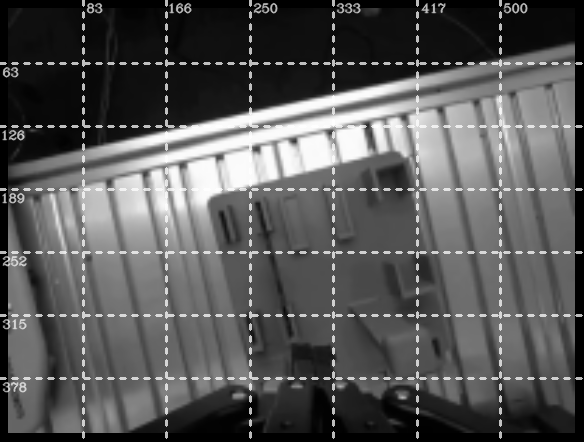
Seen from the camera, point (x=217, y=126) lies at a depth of 14.4 inches.
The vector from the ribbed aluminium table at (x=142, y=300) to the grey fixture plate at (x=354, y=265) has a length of 8.9 inches.
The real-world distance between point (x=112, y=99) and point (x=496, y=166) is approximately 48.3 inches.
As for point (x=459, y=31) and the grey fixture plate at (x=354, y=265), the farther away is point (x=459, y=31).
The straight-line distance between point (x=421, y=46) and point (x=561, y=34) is 20.0 inches.
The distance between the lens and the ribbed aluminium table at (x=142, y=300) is 14.5 inches.
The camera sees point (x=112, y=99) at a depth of 46.9 inches.
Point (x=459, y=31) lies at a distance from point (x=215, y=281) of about 51.1 inches.
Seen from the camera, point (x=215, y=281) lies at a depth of 14.5 inches.
